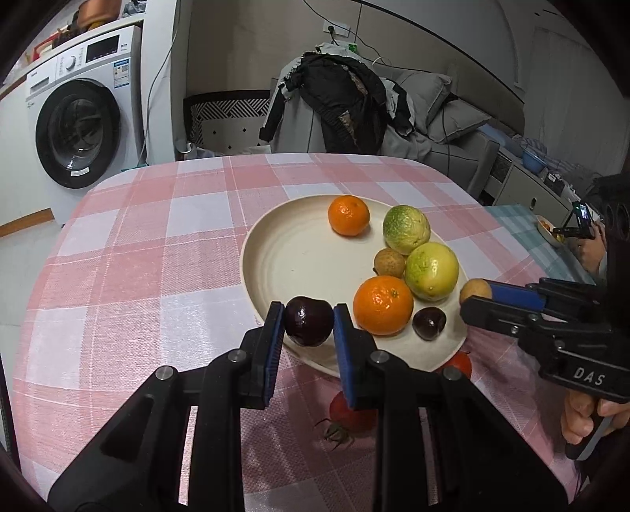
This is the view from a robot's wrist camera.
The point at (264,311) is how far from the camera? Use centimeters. 15.9
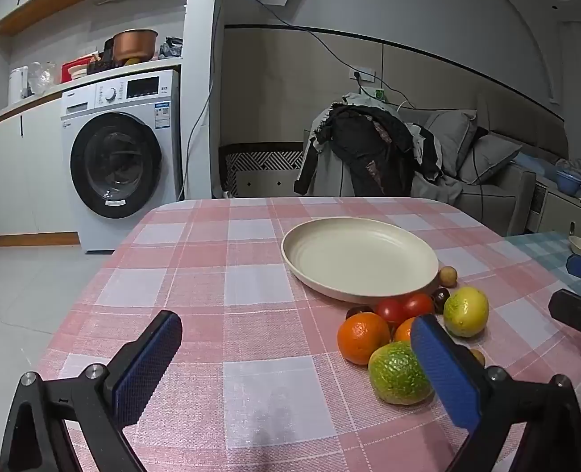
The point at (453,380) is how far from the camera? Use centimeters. 6.5
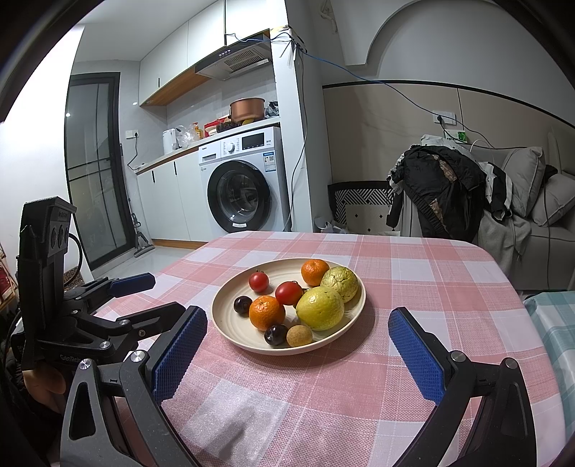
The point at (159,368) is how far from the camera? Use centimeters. 5.7
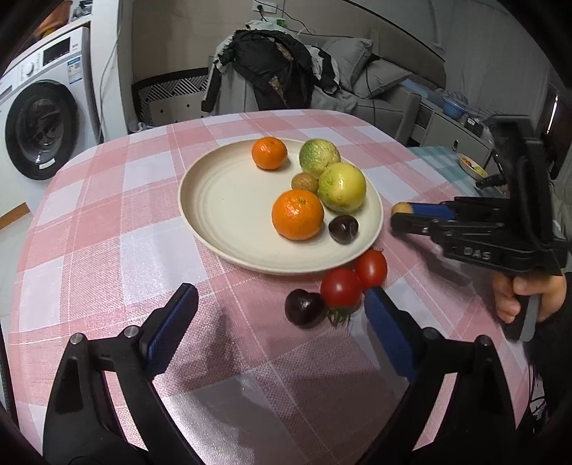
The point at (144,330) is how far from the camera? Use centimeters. 6.6
